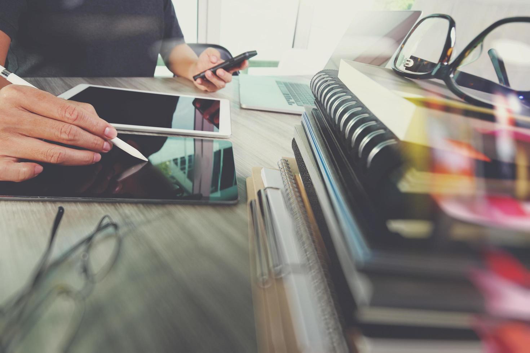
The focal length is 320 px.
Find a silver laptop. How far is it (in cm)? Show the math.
Position in the image: (352, 46)
Endpoints: (245, 108), (420, 12)
Apparent span = √((420 - 245)² + (108 - 12)²) = 200 px
True span ≈ 36.6 cm
Distance = focal length · true span / apparent span = 320 · 36.6 / 200 = 58.6 cm
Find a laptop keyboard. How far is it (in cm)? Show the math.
Position in the image: (296, 93)
Endpoints: (276, 83), (313, 101)
Apparent span = √((313 - 276)² + (101 - 83)²) = 41 px
True span ≈ 7.9 cm
Distance = focal length · true span / apparent span = 320 · 7.9 / 41 = 61.7 cm
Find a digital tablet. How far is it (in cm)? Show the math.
Position in the image: (155, 111)
Endpoints: (60, 95), (229, 122)
Apparent span = √((229 - 60)² + (122 - 95)²) = 171 px
True span ≈ 23.7 cm
Distance = focal length · true span / apparent span = 320 · 23.7 / 171 = 44.4 cm
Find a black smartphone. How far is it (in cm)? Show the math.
Position in the image: (228, 64)
Endpoints: (193, 79), (257, 52)
Apparent span = √((257 - 193)² + (79 - 52)²) = 69 px
True span ≈ 12.1 cm
Distance = focal length · true span / apparent span = 320 · 12.1 / 69 = 56.1 cm
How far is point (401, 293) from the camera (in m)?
0.174
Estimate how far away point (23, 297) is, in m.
0.218
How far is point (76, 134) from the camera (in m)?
0.312
